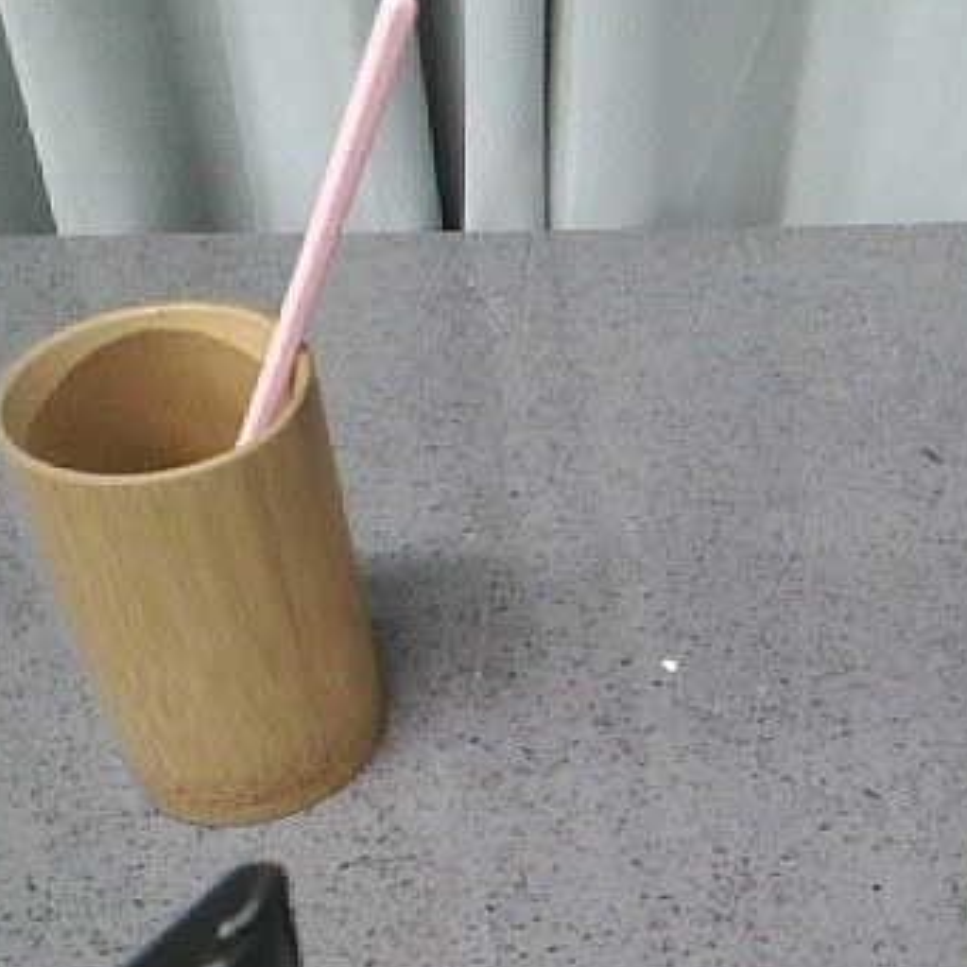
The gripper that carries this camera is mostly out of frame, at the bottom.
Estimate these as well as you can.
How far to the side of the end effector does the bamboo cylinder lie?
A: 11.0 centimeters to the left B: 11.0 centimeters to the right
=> A
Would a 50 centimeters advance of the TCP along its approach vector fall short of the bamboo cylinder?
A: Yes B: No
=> B
